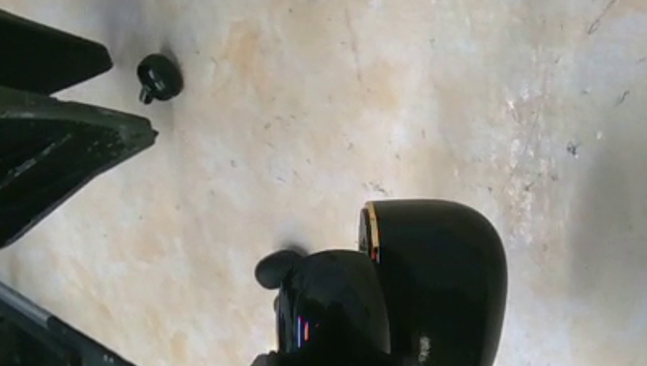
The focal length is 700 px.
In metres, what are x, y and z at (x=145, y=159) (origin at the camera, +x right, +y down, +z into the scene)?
(-0.081, -0.010, 0.329)

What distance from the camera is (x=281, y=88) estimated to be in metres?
0.248

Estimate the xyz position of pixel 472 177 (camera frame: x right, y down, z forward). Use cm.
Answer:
(4.2, -0.1, 19.7)

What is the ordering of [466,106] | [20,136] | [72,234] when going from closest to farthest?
[466,106] → [20,136] → [72,234]

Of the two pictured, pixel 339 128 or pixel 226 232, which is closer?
pixel 339 128

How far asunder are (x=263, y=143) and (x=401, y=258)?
0.446 ft

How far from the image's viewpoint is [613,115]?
164 millimetres

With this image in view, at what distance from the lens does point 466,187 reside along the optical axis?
0.200 meters

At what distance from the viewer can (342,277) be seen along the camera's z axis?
0.125 meters

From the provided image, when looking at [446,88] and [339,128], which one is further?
[339,128]

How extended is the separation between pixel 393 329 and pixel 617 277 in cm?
7.2

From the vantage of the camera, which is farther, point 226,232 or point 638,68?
point 226,232

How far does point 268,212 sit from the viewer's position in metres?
0.271

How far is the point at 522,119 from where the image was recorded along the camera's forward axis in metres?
0.182

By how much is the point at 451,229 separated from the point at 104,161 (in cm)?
18.1

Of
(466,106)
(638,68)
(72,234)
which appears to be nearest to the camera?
(638,68)

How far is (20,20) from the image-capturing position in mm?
291

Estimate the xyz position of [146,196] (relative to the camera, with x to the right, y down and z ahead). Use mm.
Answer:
(-83, 7, 337)

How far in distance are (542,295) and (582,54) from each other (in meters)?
0.065

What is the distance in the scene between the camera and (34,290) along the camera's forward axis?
49.0 centimetres

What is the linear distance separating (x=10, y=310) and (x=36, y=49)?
0.292 metres

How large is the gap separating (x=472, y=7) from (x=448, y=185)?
0.050m

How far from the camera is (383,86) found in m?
0.214
